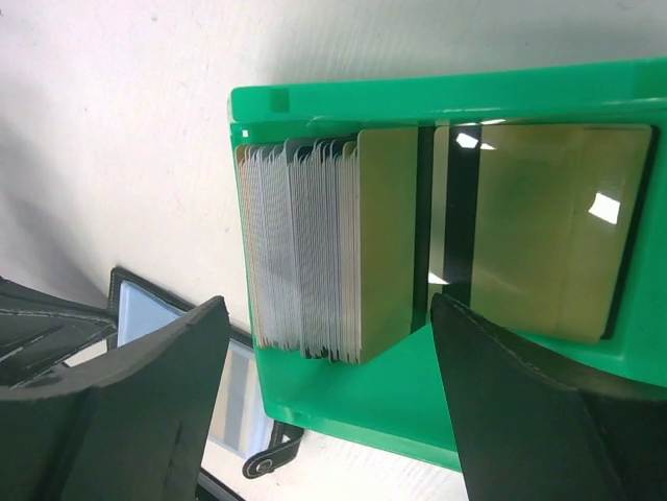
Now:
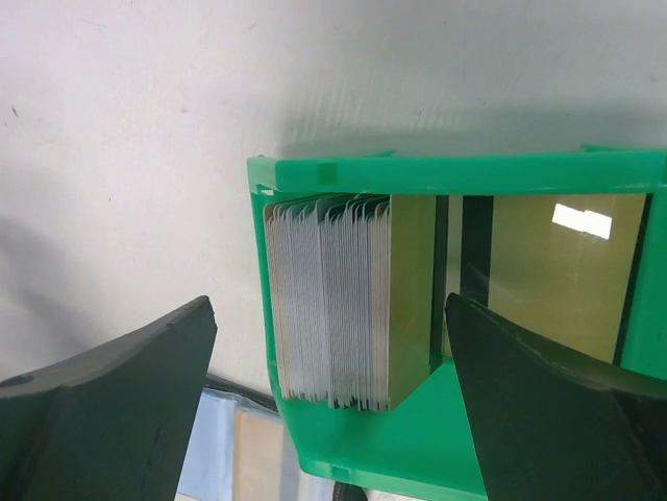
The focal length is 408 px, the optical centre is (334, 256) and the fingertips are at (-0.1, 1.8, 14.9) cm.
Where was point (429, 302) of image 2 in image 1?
[411, 252]
